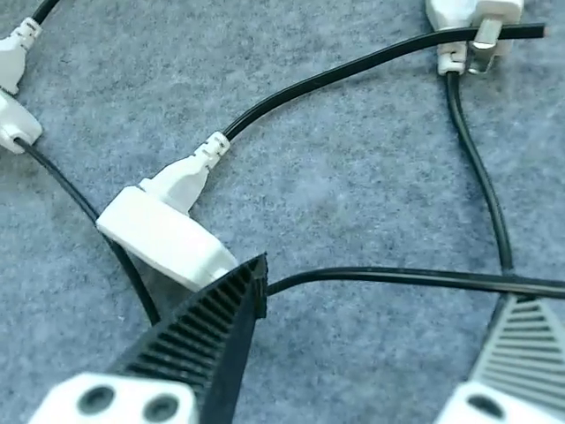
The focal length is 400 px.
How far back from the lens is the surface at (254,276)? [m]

0.121 meters

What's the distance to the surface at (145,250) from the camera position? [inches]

5.1 inches

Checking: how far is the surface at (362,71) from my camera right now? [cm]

14.9 centimeters

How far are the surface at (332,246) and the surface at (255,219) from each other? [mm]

30 millimeters

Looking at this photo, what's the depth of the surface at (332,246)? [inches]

5.5 inches

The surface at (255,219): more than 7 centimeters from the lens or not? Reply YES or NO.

YES

